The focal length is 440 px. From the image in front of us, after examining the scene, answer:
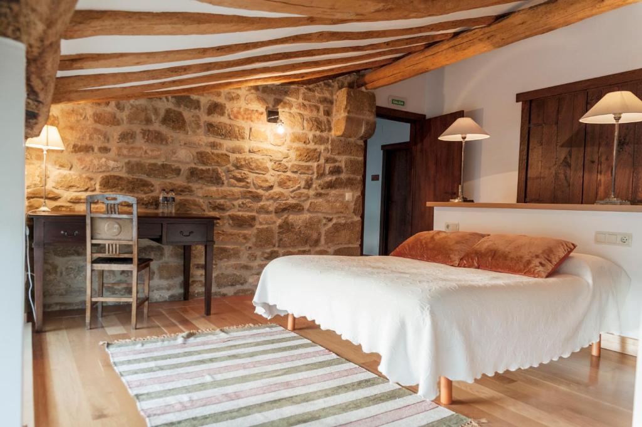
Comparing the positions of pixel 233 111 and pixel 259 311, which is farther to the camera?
pixel 233 111

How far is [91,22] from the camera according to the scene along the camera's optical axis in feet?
5.19

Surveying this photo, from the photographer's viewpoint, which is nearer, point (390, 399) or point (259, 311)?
point (390, 399)

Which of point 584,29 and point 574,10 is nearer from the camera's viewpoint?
point 574,10

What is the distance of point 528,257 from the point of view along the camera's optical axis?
106 inches

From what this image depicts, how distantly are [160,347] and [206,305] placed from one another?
866 mm

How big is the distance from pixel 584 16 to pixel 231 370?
3.41 meters

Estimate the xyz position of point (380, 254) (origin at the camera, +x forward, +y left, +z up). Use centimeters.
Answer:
(774, -105, -72)

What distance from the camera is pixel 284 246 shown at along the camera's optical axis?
15.8 ft

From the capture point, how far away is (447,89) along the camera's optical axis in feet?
18.6

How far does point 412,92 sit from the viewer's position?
5738 millimetres

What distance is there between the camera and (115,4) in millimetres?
1583

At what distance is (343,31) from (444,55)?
4.59 ft

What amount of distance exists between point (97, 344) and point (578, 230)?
334 centimetres

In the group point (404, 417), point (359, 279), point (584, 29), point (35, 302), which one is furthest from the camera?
point (584, 29)

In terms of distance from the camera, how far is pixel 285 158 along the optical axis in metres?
4.79

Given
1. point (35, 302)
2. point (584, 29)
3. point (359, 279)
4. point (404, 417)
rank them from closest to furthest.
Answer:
1. point (404, 417)
2. point (359, 279)
3. point (35, 302)
4. point (584, 29)

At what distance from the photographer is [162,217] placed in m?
3.37

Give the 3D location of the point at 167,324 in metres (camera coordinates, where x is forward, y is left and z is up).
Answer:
(3.32, 1.17, -0.84)

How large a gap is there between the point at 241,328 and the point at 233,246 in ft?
4.49

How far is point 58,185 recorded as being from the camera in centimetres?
362

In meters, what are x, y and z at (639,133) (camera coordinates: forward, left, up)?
(3.85, -2.80, 0.71)

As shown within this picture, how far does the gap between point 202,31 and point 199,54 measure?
0.51 m
